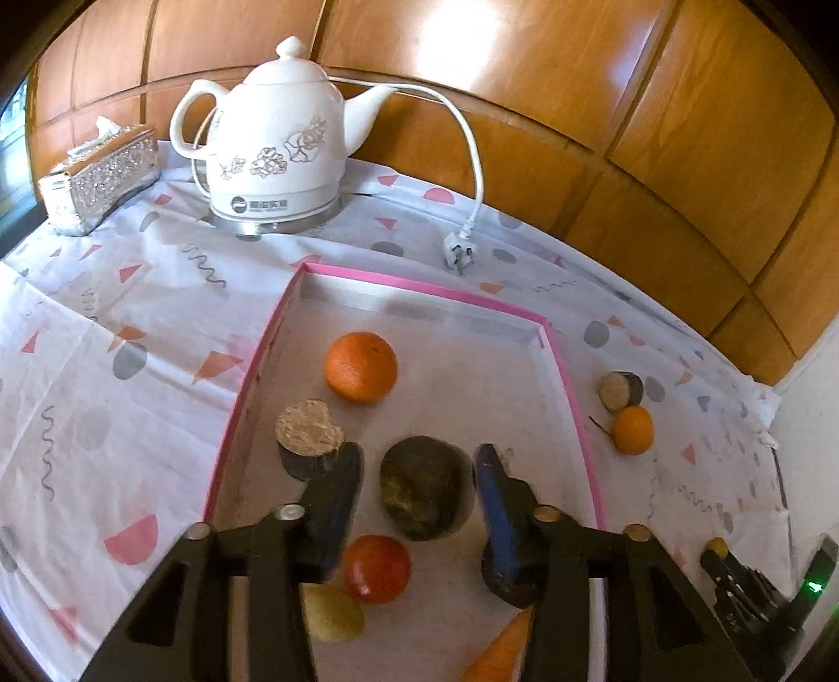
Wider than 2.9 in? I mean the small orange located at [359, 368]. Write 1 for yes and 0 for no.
0
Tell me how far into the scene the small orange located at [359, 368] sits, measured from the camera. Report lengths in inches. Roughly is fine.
Looks like 6 in.
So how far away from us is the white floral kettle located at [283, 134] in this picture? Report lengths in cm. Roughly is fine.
20 cm or so.
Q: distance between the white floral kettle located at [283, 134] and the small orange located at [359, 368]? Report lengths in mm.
My estimate is 213 mm.
